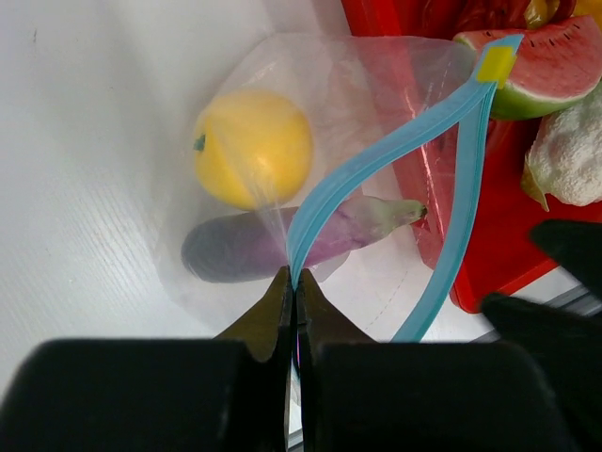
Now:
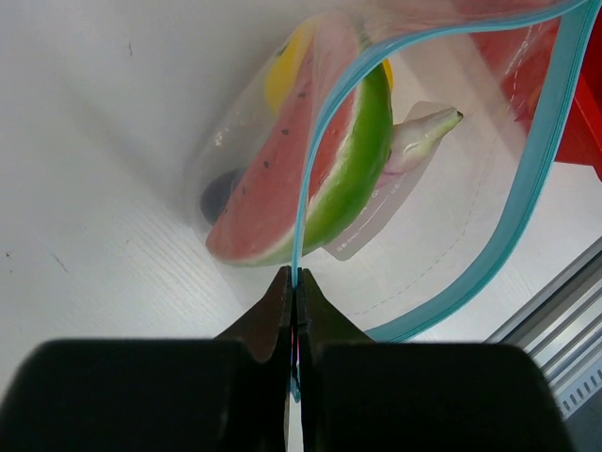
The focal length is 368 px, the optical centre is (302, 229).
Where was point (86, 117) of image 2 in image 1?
out of view
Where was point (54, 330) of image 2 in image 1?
out of view
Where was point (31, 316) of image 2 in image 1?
out of view
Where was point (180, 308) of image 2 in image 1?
[13, 302]
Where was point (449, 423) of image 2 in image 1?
on the gripper
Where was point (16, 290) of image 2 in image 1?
out of view
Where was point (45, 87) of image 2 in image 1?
out of view
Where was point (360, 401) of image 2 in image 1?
on the gripper
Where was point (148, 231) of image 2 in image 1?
[1, 215]
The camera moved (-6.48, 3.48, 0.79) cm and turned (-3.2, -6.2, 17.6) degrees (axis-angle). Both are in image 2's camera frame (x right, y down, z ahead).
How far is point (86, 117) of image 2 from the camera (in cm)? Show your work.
Match in image 1: out of view, so can't triangulate
Estimated depth: about 24.3 cm
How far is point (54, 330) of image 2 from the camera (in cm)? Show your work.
Match in image 1: out of view, so can't triangulate
Estimated depth: about 26.6 cm
